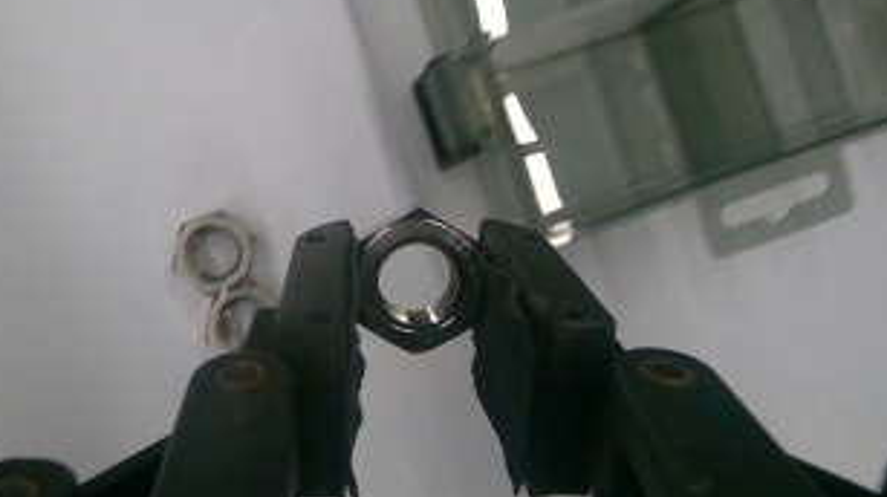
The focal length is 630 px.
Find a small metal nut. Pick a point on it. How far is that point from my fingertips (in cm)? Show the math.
Where the fingertips would meet: at (409, 279), depth ≈ 11.2 cm
Small metal nut: at (215, 223), depth ≈ 17.0 cm
Forward = object depth - fingertip depth = 17.0 - 11.2 = 5.8 cm
Right of the fingertips ≈ -4.8 cm
Down from the fingertips ≈ -1.1 cm
Distance = √(forward² + right² + down²) = √(5.8² + (-4.8)² + (-1.1)²) = 7.6 cm
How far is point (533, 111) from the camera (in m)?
0.187
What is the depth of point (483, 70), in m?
0.144
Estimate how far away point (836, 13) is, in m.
0.195
